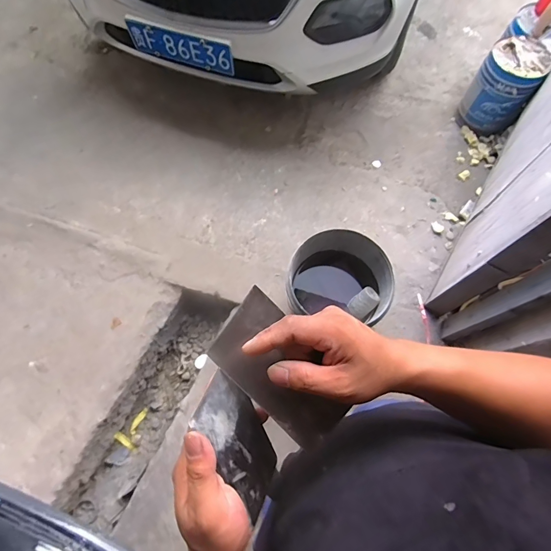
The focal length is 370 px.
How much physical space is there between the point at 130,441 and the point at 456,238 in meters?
1.610

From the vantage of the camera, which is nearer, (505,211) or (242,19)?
(505,211)

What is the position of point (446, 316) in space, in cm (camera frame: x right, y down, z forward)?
(66.5, 15.9, 142.4)

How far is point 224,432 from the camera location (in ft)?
1.003

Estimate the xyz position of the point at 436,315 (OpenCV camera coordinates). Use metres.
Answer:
(0.616, 0.155, 1.404)

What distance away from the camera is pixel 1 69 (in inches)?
79.60

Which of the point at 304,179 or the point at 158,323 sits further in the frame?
the point at 304,179

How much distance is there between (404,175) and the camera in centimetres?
184.9

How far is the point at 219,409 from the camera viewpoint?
1.001ft

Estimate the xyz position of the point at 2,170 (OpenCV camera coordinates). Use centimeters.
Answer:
(-123.0, -47.5, 164.8)

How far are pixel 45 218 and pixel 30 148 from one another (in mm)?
450

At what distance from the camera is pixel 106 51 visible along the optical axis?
6.925ft

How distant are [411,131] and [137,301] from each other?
5.248 ft

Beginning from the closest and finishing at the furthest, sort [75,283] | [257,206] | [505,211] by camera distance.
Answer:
[505,211] → [75,283] → [257,206]

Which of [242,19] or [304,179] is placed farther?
[304,179]

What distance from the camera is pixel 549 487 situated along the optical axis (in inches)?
8.44

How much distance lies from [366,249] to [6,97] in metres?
2.013

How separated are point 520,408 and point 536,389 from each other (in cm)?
2.3

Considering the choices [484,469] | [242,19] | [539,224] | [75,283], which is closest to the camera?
[484,469]

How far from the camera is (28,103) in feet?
6.142

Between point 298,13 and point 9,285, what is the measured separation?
4.857ft

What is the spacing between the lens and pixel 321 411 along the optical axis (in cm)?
32.5

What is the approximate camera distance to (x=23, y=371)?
1328 millimetres
